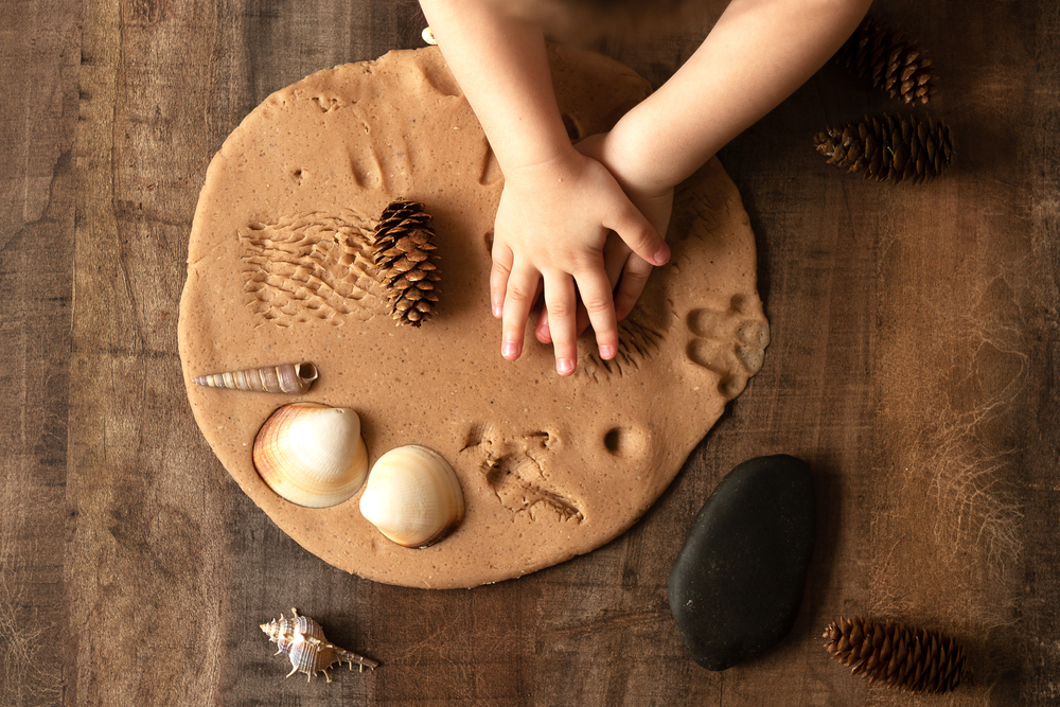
Quick one: depth of the small pine cone at (x=897, y=654)?
=> Around 45.5 centimetres.
How far is the ridged seashell at (x=264, y=378) to the small pine cone at (x=897, y=654)?
=> My estimate is 36.0 centimetres.
Looking at this photo, what's the depth of the ridged seashell at (x=264, y=378)?
=> Roughly 44.2 centimetres from the viewpoint.
What's the distance from my viewpoint to the dark oval rock?
=> Depth: 45.8 centimetres.
depth of the round sand dough disc
=> Roughly 45.0 centimetres.
Camera-to-white clam shell at (x=312, y=454) range?
=> About 43.6 centimetres.
From the camera, how far is the point at (x=477, y=465)?
=> Somewhere near 45.1 centimetres.
what is distance of the point at (x=236, y=206) to the camera
=> It's about 45.1 centimetres away.
